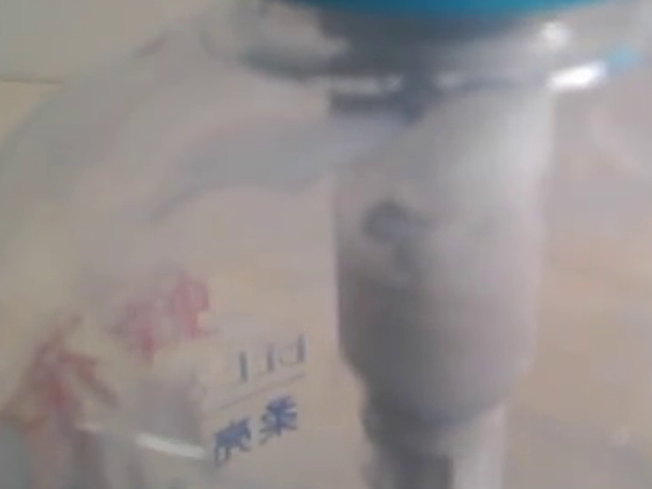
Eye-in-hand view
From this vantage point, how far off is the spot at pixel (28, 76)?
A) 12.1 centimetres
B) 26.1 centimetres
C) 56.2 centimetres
C
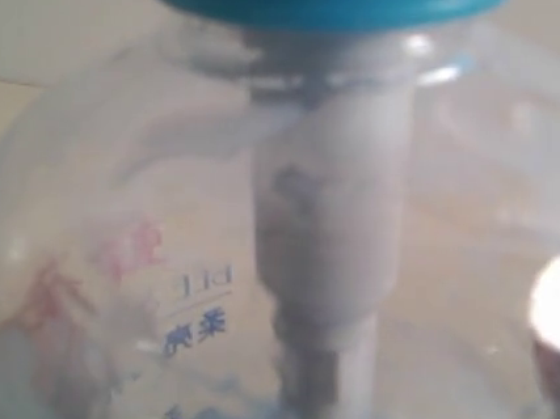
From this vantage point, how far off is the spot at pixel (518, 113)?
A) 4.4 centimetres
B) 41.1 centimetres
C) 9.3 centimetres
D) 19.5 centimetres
B
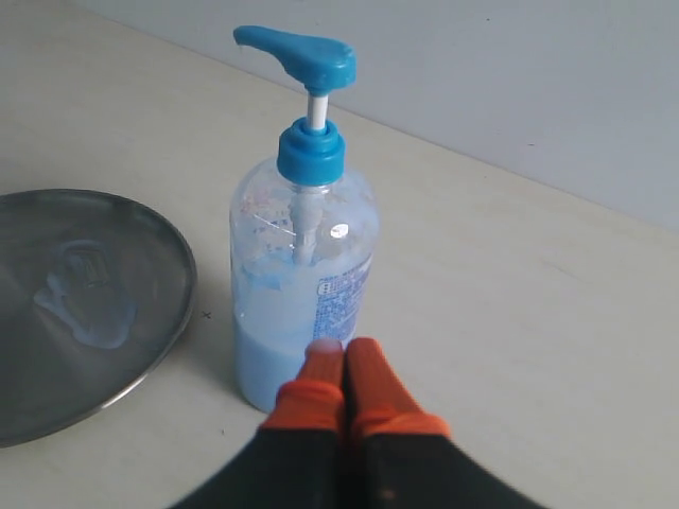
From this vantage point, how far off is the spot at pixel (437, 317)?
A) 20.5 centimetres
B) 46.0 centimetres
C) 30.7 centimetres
B
